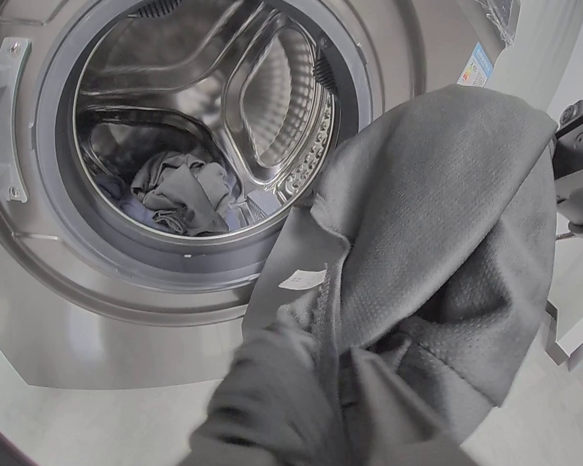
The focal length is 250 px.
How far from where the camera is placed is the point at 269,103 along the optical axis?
47.8cm

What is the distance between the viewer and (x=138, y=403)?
38.0cm

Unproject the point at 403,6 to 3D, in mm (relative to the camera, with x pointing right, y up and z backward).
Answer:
(98, 211, -164)

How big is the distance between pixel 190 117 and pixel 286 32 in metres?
0.244

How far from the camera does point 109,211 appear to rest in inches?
10.20

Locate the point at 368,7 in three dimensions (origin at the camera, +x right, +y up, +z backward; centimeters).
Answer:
(6.3, 19.9, -16.4)

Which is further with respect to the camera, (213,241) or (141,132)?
(141,132)

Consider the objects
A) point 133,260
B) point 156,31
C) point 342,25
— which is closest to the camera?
point 342,25

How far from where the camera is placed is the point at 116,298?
25.9 cm

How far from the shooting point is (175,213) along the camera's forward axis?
0.337 metres

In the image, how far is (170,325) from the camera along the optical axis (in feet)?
1.023

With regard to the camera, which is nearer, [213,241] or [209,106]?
[213,241]

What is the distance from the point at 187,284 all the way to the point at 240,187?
336 mm

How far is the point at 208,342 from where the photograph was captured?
372mm

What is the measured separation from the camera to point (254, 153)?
536 mm

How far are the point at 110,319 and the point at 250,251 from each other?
0.644 feet

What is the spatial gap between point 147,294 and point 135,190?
17.4 centimetres

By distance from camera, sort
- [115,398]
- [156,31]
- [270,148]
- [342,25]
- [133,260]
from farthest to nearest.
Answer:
[270,148] > [115,398] > [156,31] > [133,260] > [342,25]

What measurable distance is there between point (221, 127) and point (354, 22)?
0.348m

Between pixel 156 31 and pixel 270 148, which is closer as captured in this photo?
pixel 156 31

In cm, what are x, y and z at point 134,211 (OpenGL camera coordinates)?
(-23.7, 3.0, -35.0)

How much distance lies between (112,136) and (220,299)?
36.8 cm

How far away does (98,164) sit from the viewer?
1.290 ft
